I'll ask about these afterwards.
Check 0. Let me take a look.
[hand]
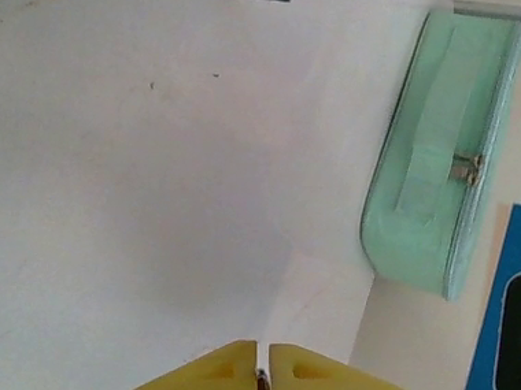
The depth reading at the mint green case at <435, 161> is 45.5 centimetres.
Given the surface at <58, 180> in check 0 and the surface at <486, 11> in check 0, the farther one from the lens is the surface at <486, 11> in check 0.
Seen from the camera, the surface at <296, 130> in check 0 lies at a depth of 28.3 centimetres.
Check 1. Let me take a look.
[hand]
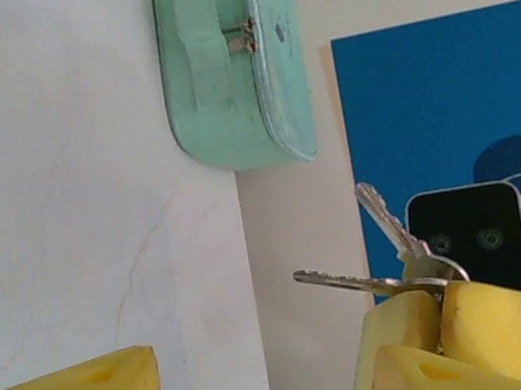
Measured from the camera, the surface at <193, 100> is 43.7 centimetres away.
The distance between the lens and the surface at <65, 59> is 31.0 centimetres.
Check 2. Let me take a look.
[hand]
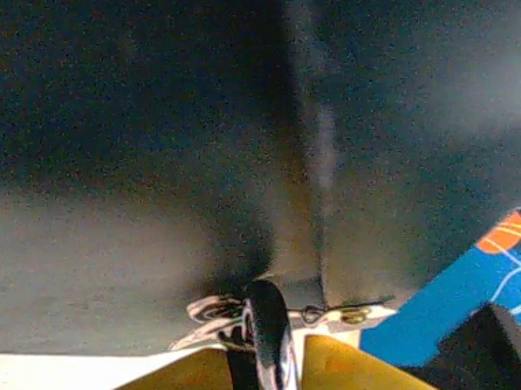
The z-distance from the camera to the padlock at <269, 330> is 7.1 centimetres.
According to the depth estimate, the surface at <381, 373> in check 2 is 8.0 centimetres from the camera.
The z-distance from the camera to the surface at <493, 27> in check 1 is 61.2 centimetres.
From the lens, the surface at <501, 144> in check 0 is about 51.9 centimetres away.
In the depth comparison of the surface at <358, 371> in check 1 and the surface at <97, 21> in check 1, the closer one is the surface at <358, 371> in check 1.
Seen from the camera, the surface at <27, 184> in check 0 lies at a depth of 12.7 centimetres.
